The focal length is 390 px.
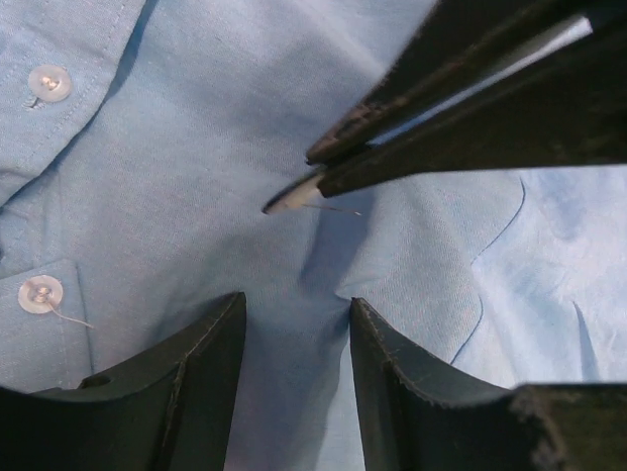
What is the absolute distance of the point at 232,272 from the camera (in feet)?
0.47

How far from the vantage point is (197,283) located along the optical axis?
138mm

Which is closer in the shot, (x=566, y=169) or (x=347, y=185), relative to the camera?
(x=347, y=185)

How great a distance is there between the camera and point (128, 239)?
13.1 centimetres

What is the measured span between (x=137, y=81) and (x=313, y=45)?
0.07 m

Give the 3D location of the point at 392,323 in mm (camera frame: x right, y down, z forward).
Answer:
(31, 35, 155)

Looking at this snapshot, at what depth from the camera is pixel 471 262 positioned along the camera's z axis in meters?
0.17

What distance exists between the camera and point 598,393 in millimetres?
33

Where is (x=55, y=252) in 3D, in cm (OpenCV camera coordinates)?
(-8.0, 0.5, 12.2)

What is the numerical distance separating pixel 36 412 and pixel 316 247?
11.8 cm

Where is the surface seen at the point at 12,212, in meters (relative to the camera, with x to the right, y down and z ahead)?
(-0.091, -0.007, 0.119)

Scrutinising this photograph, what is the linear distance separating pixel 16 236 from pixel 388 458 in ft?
0.40

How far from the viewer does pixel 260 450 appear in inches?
5.58

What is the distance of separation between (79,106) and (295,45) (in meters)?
0.08

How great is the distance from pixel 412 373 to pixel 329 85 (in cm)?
12.2

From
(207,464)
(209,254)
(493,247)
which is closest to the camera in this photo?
(207,464)

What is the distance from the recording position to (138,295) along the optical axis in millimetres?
131

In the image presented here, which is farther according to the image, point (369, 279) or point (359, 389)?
point (369, 279)

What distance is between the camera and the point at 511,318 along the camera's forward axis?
0.17m

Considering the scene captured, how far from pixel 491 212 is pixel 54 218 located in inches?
6.52

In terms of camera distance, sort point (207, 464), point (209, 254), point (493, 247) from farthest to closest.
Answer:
point (493, 247)
point (209, 254)
point (207, 464)

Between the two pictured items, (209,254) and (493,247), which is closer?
(209,254)

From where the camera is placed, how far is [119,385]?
0.225 feet
